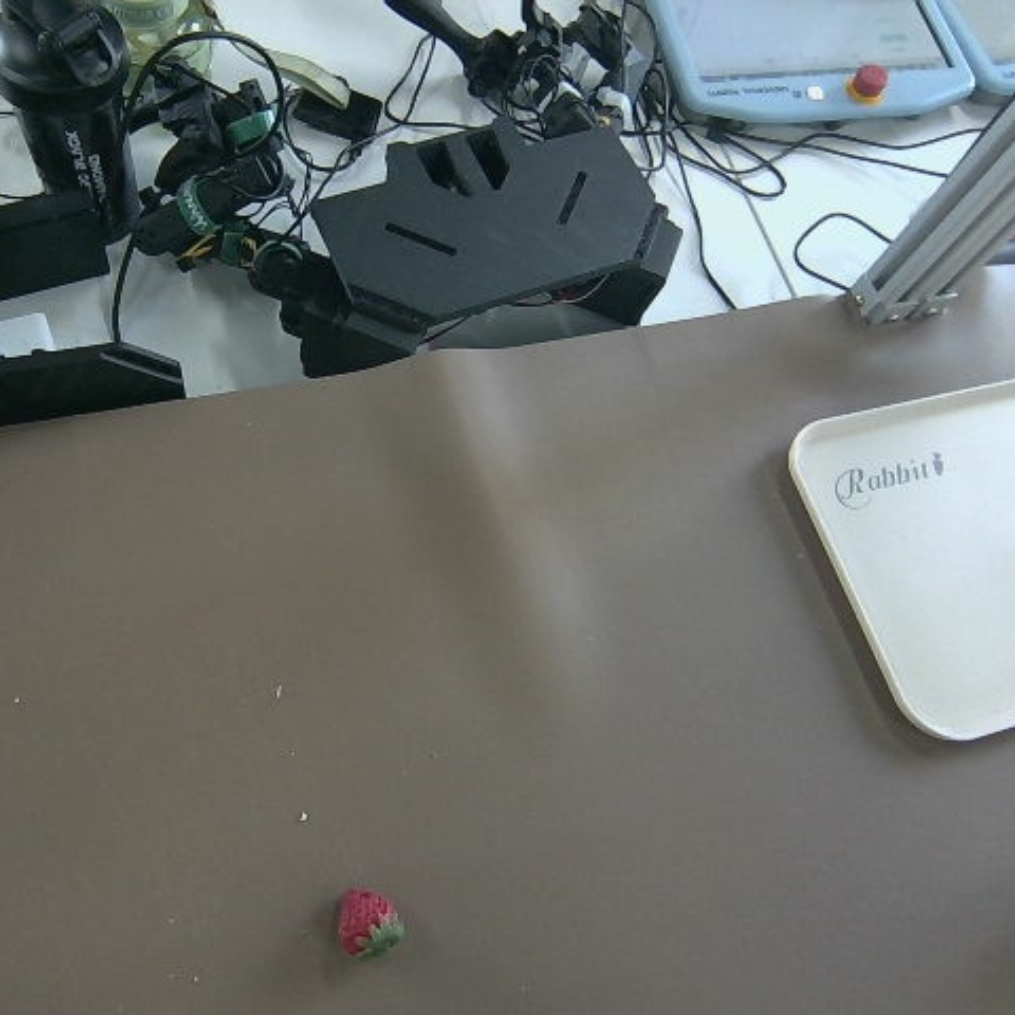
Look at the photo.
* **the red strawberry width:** 3cm
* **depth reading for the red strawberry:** 50cm
